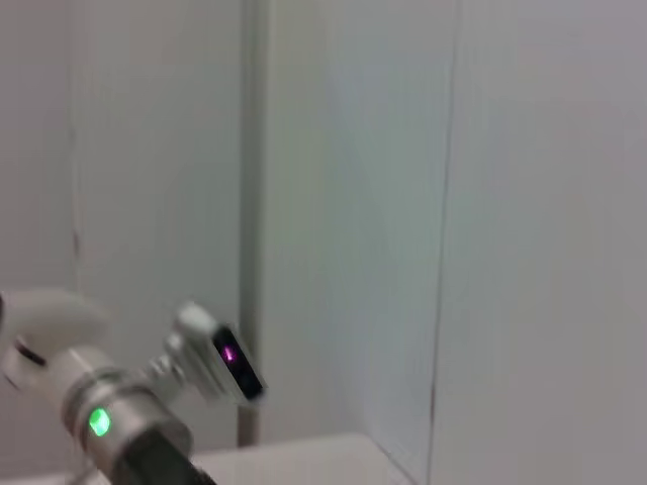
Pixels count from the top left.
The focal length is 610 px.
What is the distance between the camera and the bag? I'd need a view that shows the bag, and this one doesn't.
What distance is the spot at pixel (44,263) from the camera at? 129 cm.
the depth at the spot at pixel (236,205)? 138 cm.
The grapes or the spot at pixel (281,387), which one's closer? I can't tell, because I don't see any grapes.
